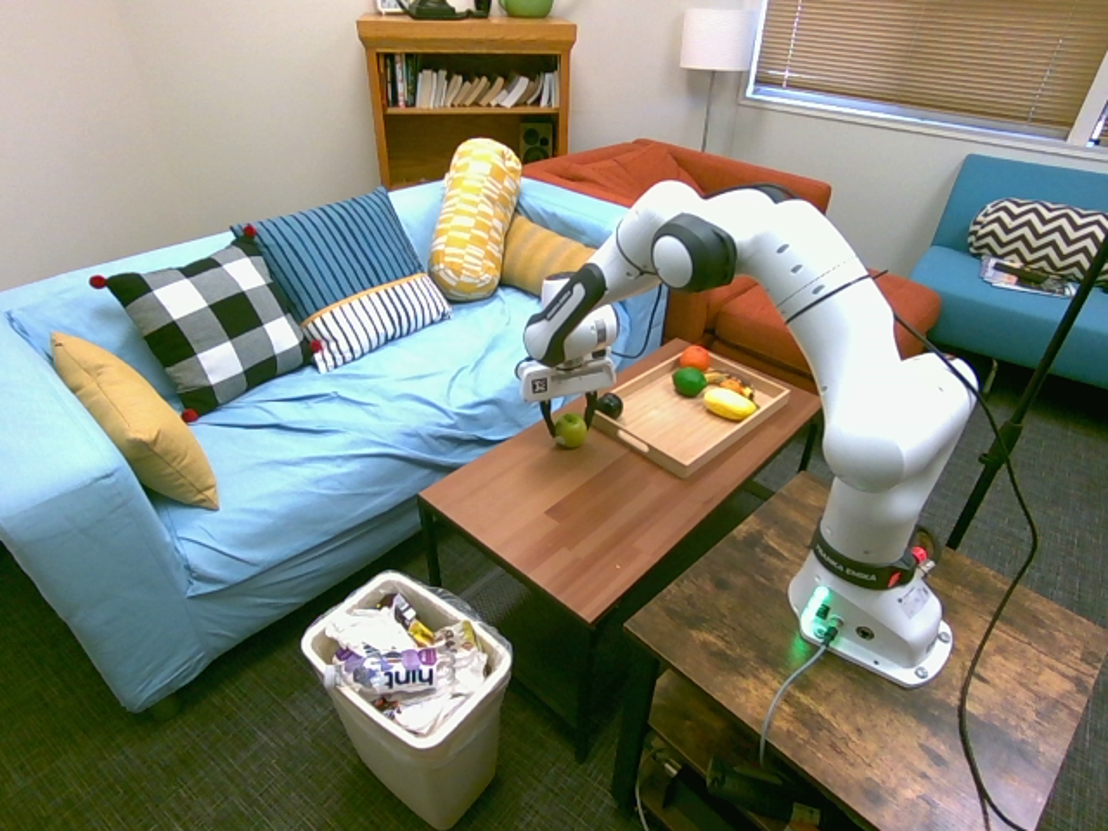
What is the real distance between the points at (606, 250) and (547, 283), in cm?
23.7
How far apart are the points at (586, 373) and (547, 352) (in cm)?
21.8
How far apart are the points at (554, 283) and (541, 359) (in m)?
0.159
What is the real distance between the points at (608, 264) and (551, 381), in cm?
37.7
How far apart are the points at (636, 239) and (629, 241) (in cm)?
1.7
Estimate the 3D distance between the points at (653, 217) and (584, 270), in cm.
15.0
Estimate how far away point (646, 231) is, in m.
0.995
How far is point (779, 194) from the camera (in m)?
0.926
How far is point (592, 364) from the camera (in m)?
1.383
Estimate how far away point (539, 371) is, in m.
1.371
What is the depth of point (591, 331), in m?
1.227
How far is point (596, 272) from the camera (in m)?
1.067
